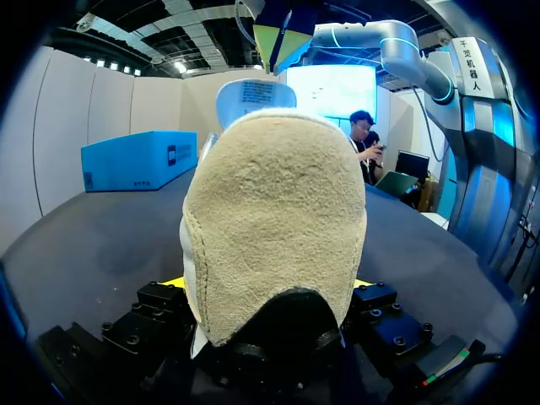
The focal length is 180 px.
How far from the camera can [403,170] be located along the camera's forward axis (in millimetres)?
2004

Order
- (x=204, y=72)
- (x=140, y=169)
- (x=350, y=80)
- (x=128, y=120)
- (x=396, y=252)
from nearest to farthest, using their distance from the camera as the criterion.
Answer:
(x=396, y=252)
(x=140, y=169)
(x=350, y=80)
(x=128, y=120)
(x=204, y=72)

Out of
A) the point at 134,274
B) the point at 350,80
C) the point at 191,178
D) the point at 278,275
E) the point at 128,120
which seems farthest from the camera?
the point at 128,120

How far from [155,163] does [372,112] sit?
1.863m

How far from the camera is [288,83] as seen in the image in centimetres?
177.0

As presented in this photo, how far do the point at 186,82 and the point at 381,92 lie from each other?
2.919 meters

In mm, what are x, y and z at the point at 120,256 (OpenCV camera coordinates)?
(-167, 56, 143)

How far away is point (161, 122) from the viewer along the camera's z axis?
2058 mm

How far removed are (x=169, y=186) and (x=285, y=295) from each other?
43.4 cm

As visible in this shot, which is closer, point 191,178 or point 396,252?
point 396,252

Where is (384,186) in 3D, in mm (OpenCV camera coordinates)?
(718, -127, 934)

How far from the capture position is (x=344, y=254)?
0.185 feet

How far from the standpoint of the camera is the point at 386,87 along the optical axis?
237.6 cm

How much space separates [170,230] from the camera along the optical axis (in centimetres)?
21.0

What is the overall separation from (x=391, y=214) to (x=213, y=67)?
245.20 inches

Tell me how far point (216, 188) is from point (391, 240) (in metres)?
0.260

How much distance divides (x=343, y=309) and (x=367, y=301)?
1.4 centimetres

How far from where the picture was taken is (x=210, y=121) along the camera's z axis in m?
2.259

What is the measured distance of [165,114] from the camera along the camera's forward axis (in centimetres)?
205.7

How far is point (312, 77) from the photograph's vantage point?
5.225 ft

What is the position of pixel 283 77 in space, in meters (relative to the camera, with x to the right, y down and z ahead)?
(0.201, -1.683, 1.872)

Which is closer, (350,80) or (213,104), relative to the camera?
(350,80)

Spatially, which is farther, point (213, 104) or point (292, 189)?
point (213, 104)
